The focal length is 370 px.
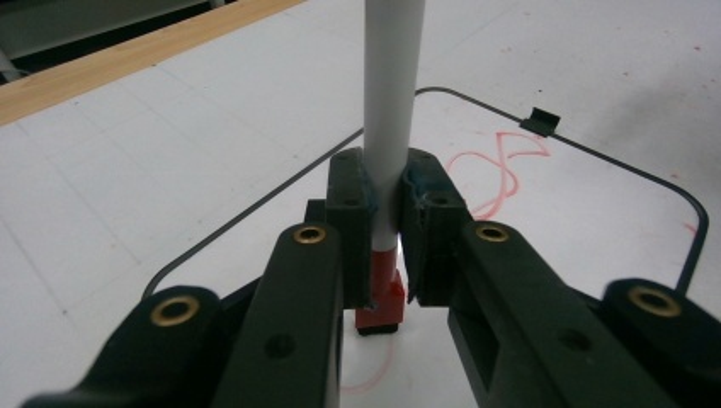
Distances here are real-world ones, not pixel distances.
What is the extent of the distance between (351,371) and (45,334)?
11.5 cm

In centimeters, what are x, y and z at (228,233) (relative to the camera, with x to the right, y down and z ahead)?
(-5.8, 1.3, 16.3)

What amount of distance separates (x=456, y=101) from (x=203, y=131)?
153mm

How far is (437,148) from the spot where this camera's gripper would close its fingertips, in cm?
10.1

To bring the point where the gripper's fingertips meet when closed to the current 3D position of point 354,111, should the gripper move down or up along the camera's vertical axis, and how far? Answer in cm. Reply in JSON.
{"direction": "up", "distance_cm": 5.3}

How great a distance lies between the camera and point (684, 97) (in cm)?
23.5

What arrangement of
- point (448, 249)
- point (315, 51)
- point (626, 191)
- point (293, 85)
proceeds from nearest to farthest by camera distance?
1. point (448, 249)
2. point (626, 191)
3. point (293, 85)
4. point (315, 51)

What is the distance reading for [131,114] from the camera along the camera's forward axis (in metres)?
0.23

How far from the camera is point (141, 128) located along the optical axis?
0.22 m

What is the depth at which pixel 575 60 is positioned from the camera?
268 mm

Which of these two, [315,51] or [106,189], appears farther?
[315,51]

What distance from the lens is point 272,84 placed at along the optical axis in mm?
249

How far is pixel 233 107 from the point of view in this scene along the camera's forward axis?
230 mm

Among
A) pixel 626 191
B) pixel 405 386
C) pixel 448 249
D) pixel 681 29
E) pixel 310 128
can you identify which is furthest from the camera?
pixel 681 29

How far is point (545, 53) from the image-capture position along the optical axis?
0.28 metres

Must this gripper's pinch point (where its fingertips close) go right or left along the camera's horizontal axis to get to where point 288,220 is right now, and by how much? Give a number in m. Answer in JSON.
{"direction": "left", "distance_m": 0.037}

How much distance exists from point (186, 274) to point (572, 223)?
0.17m

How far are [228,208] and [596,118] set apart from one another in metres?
0.22

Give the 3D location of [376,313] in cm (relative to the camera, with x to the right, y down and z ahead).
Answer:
(0.5, 3.4, 11.5)

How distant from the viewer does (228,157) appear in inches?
7.89

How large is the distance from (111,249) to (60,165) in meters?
0.07

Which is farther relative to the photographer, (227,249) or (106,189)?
(106,189)

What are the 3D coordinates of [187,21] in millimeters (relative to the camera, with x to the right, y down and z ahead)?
(-170, -181, 361)

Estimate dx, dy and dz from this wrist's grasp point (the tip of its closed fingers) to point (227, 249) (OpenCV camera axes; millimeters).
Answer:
(-62, 24, 49)

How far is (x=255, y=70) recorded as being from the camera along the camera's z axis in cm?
26.0

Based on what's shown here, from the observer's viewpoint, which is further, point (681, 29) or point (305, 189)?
point (681, 29)

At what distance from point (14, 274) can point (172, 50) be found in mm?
233
